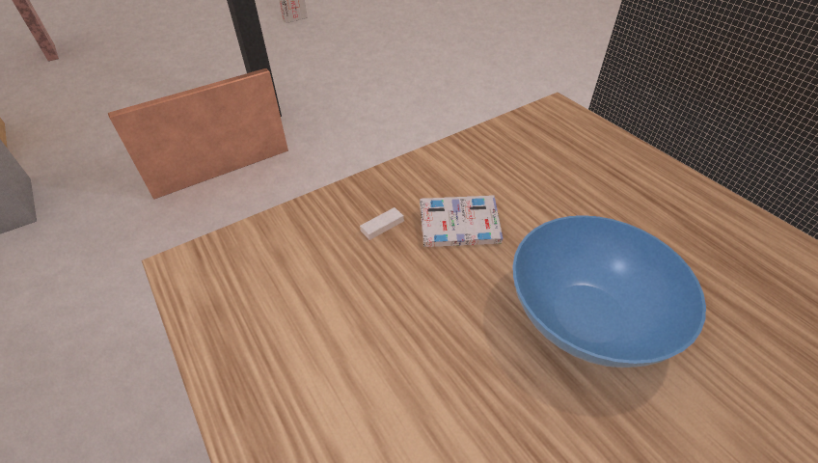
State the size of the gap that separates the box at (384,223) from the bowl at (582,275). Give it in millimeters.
175 mm
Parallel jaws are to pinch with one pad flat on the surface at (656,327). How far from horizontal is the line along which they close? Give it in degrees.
46°
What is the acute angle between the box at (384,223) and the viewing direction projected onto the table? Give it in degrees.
53°
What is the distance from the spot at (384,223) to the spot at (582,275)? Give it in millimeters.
258 mm
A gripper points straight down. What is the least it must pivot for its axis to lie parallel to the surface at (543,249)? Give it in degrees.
32°
